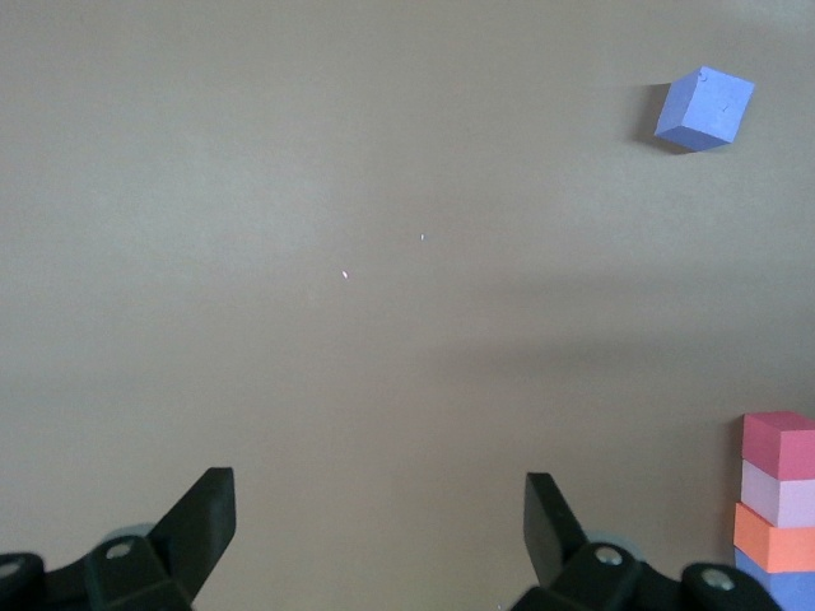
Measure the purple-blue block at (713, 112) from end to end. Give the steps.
True size ≈ 8.1 cm
Edges: (668, 95), (741, 123)
Size in pixels = √((741 - 668)² + (123 - 95)²) = 78 px
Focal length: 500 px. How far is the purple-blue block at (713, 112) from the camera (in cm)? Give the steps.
Distance from the camera = focal length × true size / size in pixels = 500 × 8.1 / 78 = 51.9 cm
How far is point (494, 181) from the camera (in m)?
0.571
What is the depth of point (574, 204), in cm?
57.7
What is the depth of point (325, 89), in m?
0.551
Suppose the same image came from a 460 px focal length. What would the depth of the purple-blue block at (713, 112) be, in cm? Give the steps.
Distance from the camera = focal length × true size / size in pixels = 460 × 8.1 / 78 = 47.8 cm
